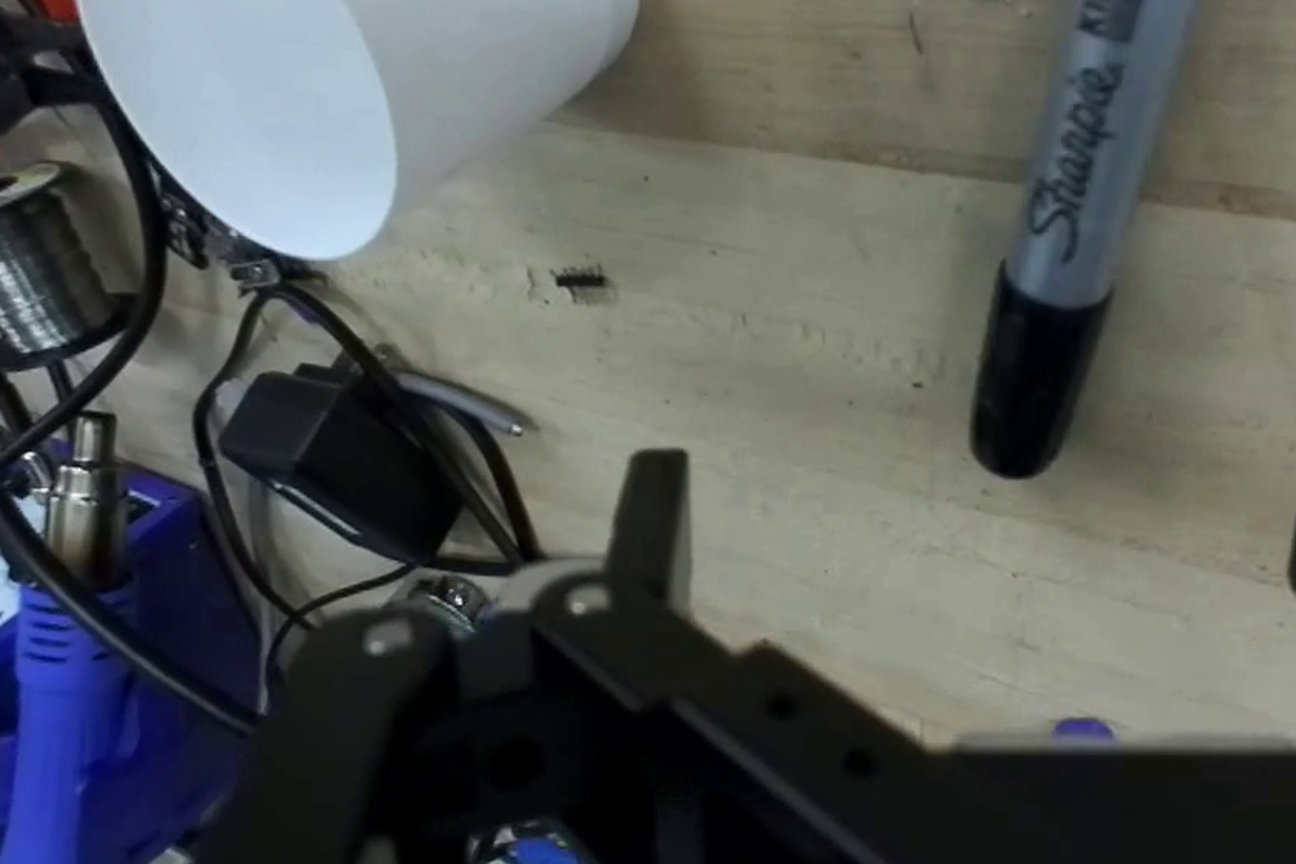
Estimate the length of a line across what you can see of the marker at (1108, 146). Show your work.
Physical size ≈ 2.1 cm
Endpoints: (1040, 128), (1151, 158)
Size in pixels = √((1151 - 1040)² + (158 - 128)²) = 115 px
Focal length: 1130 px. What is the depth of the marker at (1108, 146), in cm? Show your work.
Depth = focal length · physical size / size in pixels = 1130 · 2.1 / 115 = 20.6 cm
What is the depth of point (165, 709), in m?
0.446
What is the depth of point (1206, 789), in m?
0.091
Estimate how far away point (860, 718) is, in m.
0.090
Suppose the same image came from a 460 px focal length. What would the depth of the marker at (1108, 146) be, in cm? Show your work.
Depth = focal length · physical size / size in pixels = 460 · 2.1 / 115 = 8.4 cm
